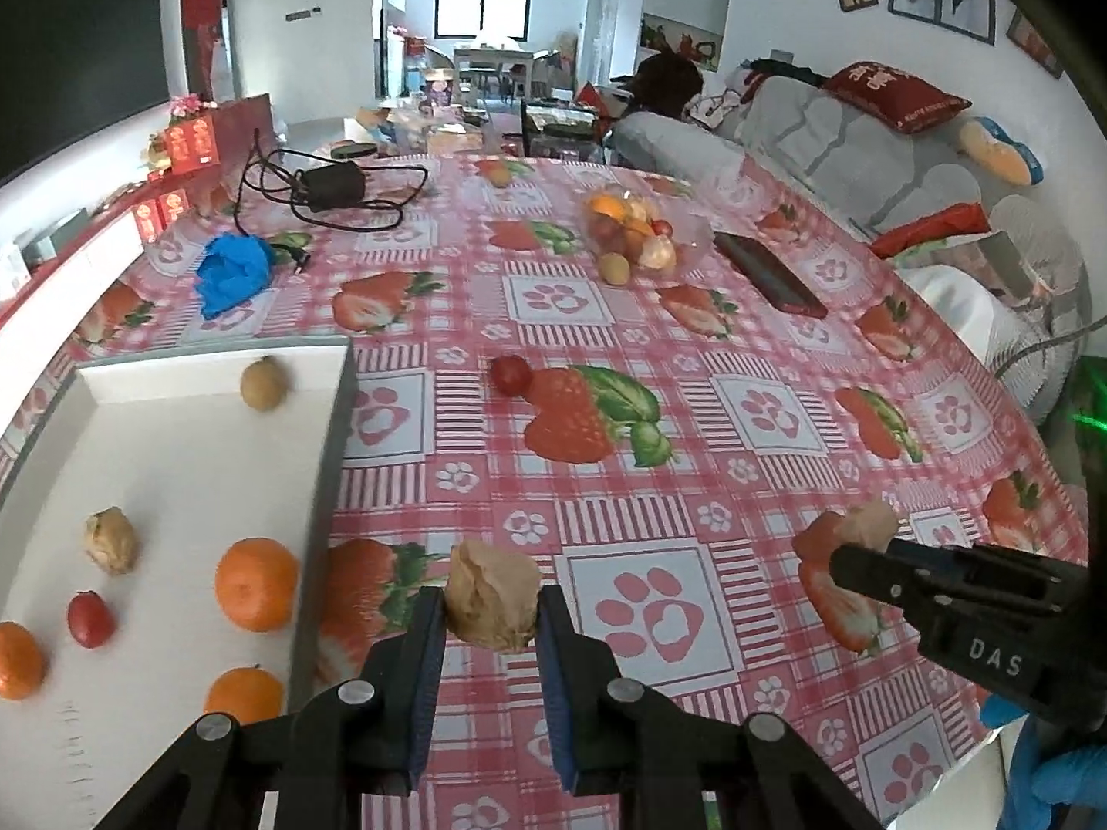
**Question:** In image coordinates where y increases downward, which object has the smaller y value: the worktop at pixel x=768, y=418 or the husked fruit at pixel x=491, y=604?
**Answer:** The worktop

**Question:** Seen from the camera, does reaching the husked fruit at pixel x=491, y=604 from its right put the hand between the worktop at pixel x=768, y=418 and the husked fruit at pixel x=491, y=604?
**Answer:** Yes

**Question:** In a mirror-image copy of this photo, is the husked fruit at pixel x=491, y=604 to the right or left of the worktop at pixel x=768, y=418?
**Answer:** Right

